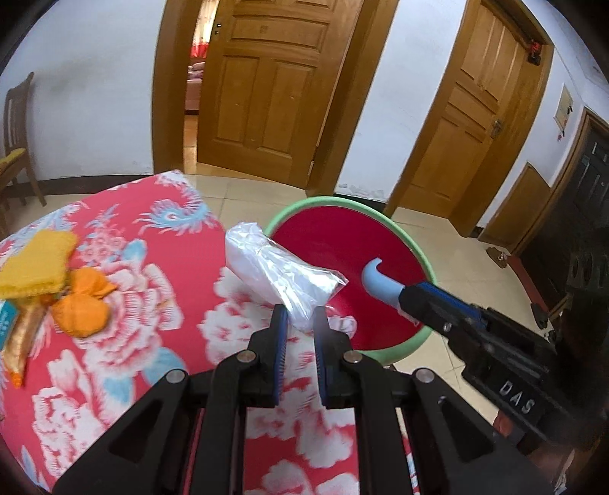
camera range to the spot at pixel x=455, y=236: 1.6 m
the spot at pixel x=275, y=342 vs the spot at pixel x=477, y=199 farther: the spot at pixel x=477, y=199
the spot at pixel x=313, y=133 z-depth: 1.2 m
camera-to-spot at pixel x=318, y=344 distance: 0.1 m
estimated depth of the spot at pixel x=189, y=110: 2.0 m
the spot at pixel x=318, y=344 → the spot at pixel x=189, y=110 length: 2.8 m
